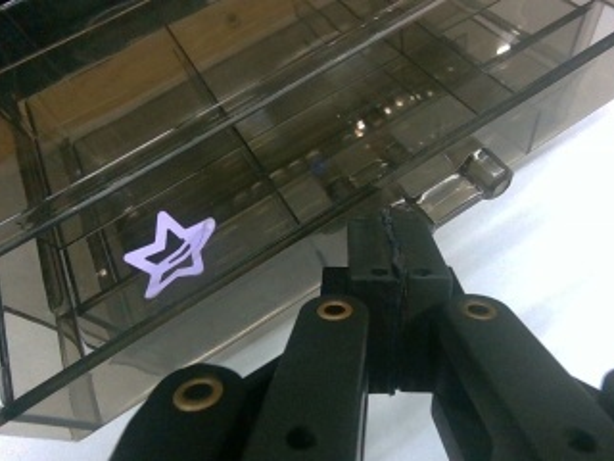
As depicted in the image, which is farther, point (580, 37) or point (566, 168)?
point (566, 168)

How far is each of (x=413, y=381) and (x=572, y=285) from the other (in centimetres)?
12.7

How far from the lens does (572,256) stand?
173 mm

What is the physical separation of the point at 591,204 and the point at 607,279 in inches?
1.48

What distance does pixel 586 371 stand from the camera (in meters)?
0.151

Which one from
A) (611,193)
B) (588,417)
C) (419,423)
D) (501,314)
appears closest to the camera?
(588,417)

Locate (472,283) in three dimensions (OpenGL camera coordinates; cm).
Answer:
(7.4, -2.3, -17.9)

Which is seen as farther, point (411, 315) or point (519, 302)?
point (519, 302)

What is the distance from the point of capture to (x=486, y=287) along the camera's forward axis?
177 mm

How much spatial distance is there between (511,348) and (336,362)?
2.7 cm

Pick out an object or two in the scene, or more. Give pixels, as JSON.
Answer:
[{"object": "pale purple star clip", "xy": [171, 254]}]

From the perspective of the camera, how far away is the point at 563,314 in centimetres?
16.3

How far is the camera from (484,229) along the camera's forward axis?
0.190m

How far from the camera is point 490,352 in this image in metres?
0.061

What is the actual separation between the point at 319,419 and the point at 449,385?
27mm

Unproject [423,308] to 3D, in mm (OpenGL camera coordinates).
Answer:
(22, -15, -77)

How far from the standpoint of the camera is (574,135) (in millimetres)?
202

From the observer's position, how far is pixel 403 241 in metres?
0.090
